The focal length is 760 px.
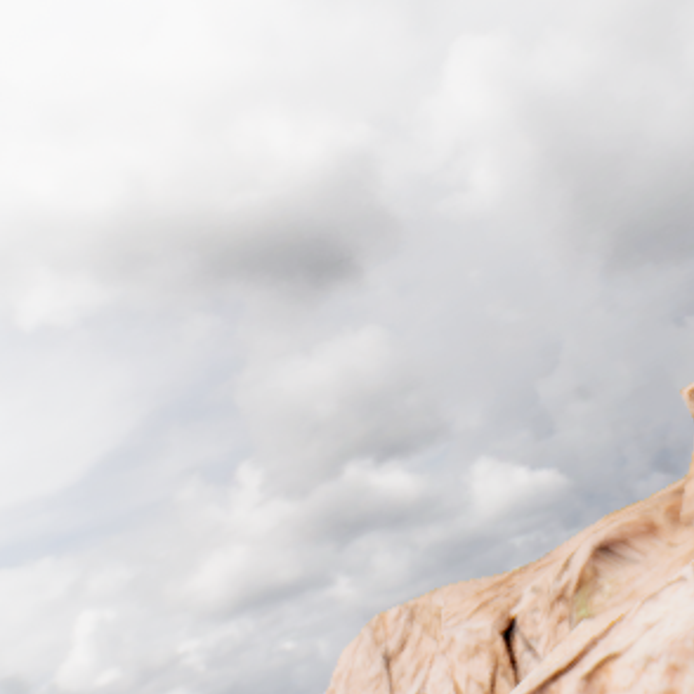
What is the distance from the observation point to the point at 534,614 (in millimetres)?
40413

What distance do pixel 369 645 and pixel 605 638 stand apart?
42.4 m

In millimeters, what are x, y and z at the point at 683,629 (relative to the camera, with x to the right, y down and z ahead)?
(6731, 5418, 15377)

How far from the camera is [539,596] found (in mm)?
40871

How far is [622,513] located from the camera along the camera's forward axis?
41930 millimetres

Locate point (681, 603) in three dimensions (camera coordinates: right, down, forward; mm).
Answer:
(7027, 5169, 16088)

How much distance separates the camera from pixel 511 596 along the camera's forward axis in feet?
146

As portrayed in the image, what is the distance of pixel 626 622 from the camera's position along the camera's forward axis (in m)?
17.0

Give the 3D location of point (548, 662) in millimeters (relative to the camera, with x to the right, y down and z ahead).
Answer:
(8133, 11940, 31301)

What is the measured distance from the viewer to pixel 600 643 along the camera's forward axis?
17.1 meters

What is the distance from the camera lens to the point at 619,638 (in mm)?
16736

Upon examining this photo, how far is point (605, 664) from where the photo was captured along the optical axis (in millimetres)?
16400

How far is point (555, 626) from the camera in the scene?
121ft
